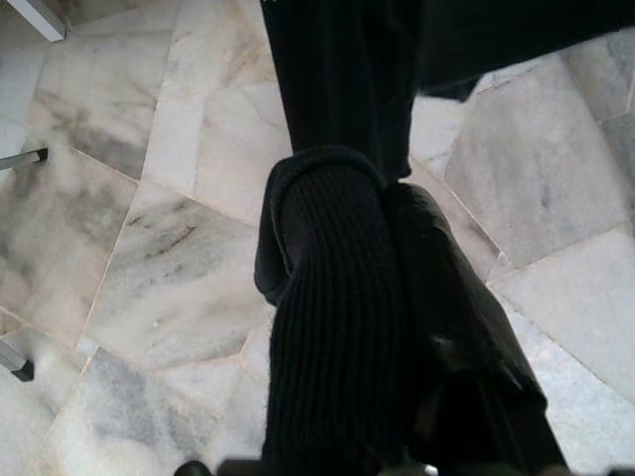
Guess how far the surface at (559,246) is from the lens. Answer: 0.652 meters
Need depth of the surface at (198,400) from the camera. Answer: 0.667 meters
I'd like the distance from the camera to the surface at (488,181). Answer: 0.695 meters
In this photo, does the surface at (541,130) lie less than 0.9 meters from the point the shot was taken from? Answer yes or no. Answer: Yes
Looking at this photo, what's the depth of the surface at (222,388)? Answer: 0.667 meters
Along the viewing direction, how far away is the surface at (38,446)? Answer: 0.687 meters
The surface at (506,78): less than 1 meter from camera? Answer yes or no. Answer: Yes
